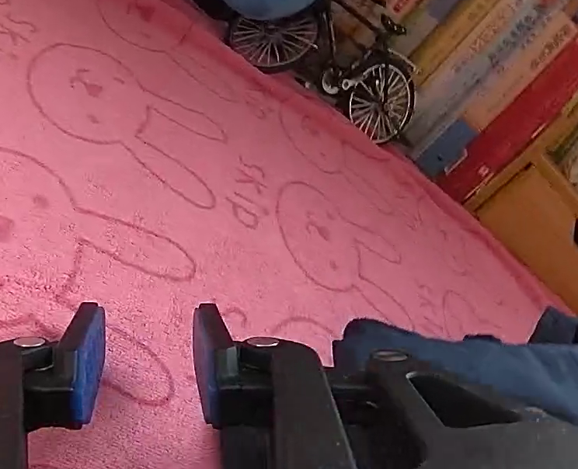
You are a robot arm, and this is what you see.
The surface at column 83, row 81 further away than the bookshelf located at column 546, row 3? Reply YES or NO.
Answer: NO
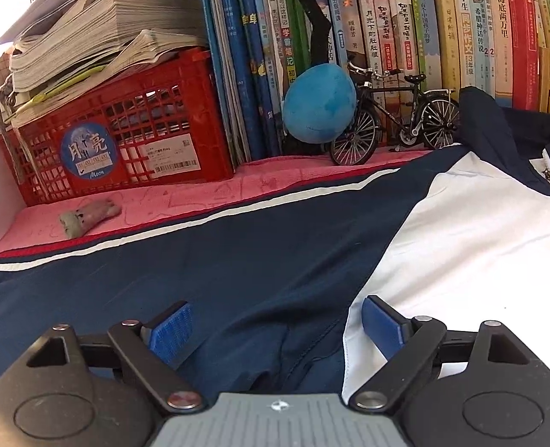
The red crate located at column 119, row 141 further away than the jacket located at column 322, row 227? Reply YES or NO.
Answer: YES
